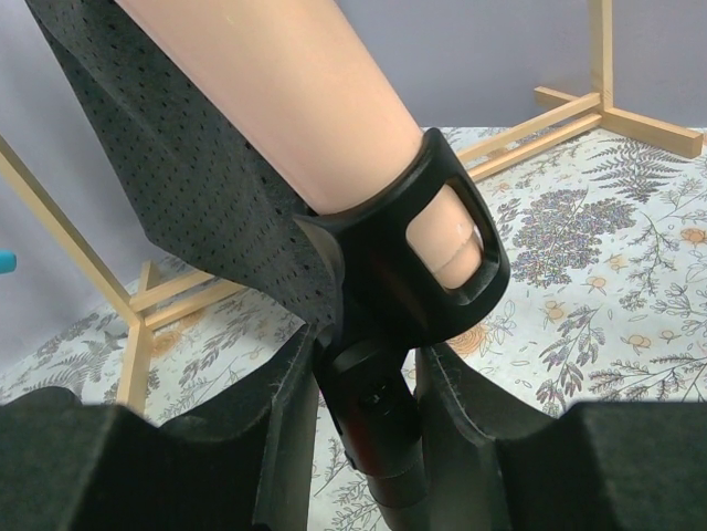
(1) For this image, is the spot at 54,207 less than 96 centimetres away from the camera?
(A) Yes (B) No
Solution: A
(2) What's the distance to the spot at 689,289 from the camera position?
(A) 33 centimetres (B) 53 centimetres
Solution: A
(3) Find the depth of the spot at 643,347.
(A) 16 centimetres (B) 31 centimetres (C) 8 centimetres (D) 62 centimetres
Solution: B
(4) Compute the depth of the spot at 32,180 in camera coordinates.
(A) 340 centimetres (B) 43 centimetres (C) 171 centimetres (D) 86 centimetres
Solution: B
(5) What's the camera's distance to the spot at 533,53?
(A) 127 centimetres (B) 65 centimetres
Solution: B
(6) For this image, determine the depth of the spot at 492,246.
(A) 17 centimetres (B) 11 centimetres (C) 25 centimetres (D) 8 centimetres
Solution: B
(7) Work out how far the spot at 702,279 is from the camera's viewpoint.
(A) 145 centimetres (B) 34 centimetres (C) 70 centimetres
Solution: B
